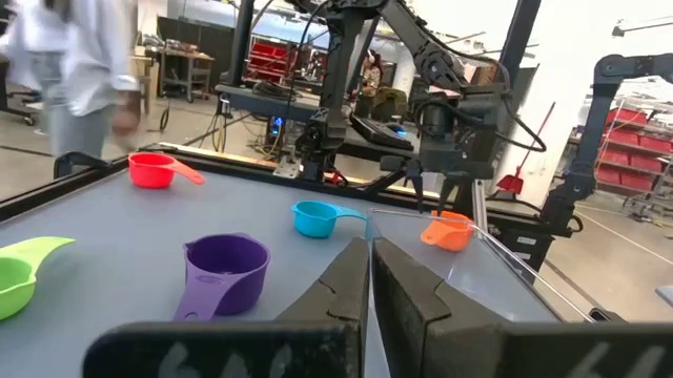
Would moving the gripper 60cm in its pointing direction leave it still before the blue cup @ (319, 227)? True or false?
False

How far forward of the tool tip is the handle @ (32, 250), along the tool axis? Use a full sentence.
For the fingertips to be even with the handle @ (32, 250), the arm must advance 19.1cm.

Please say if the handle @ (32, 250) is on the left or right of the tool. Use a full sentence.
For alignment with the handle @ (32, 250), the direction of travel is left.

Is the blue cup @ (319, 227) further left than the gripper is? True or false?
True

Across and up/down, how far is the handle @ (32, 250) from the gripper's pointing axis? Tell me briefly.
Go 31.0cm left and 11.0cm down.

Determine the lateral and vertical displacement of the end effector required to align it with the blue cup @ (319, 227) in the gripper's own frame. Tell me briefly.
Move the gripper 4.3cm left and 17.8cm down.

